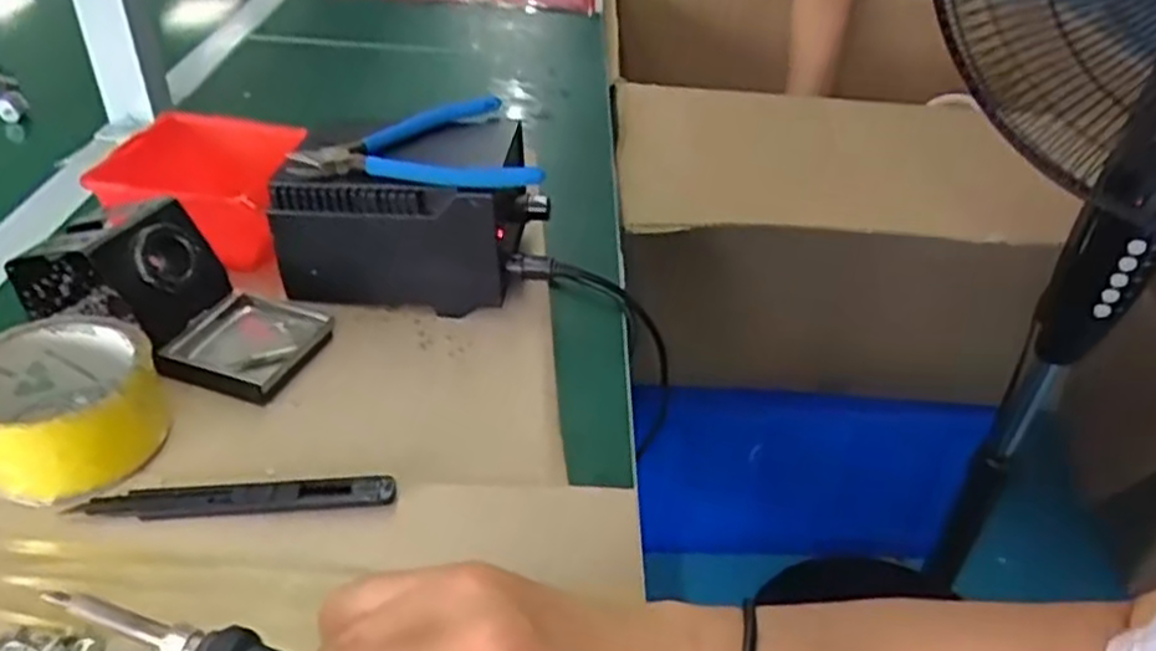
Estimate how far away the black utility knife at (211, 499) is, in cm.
39.1
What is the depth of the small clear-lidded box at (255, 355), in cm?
47.6
